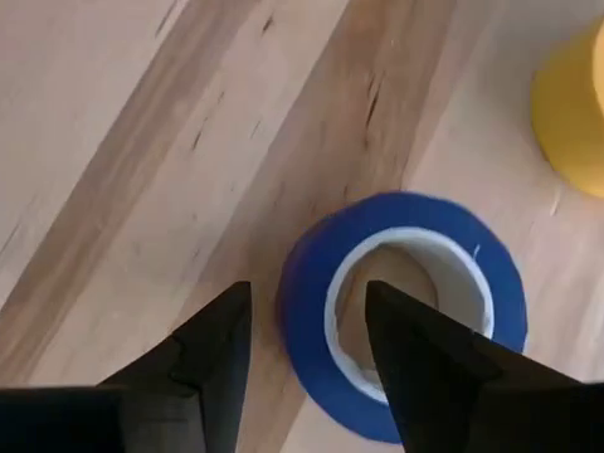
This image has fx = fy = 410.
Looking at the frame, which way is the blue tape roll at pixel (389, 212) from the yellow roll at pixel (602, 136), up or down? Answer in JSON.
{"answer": "down"}

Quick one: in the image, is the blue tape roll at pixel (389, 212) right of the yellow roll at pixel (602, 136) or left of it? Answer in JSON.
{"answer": "left"}

